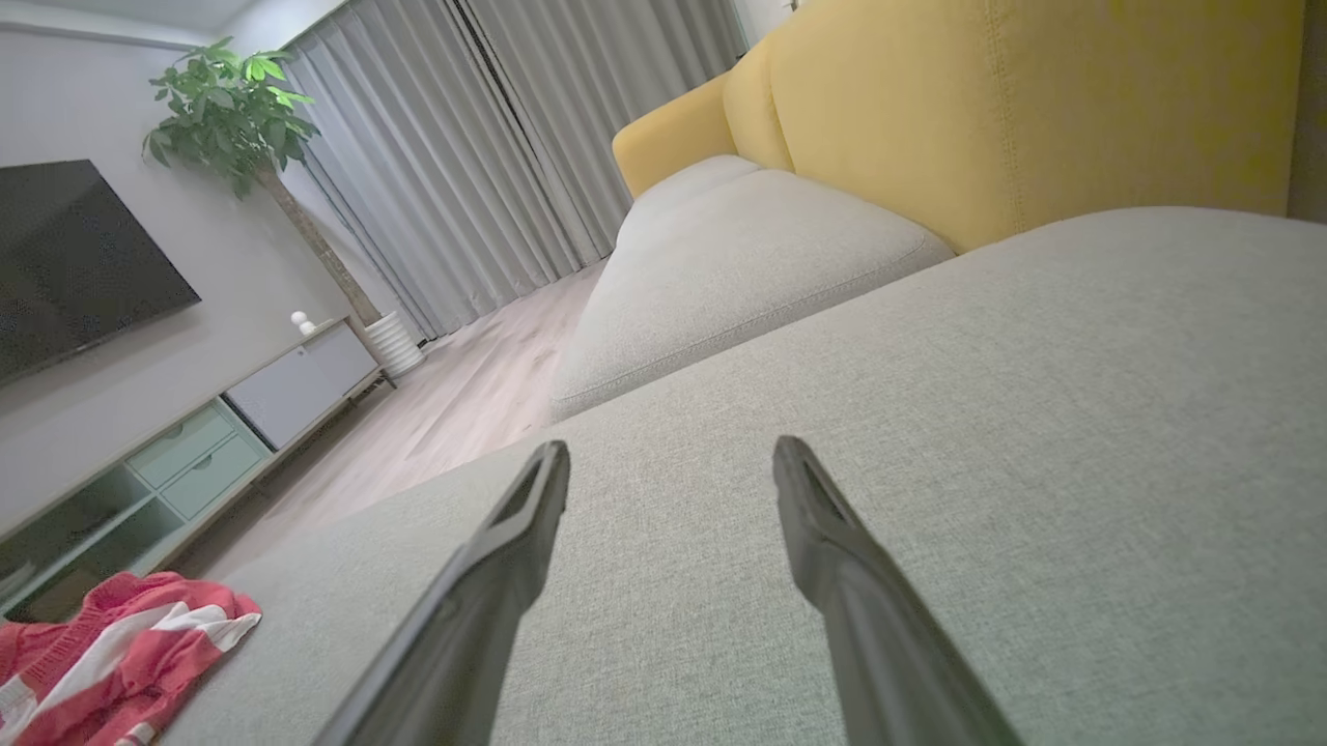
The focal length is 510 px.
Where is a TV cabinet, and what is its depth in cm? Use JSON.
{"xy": [188, 446], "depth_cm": 185.1}
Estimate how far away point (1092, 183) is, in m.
0.48
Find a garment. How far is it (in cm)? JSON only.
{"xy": [114, 653], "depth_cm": 35.0}
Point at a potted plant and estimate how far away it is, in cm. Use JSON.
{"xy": [234, 110], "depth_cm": 250.1}
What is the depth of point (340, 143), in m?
3.37
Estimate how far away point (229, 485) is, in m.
1.94
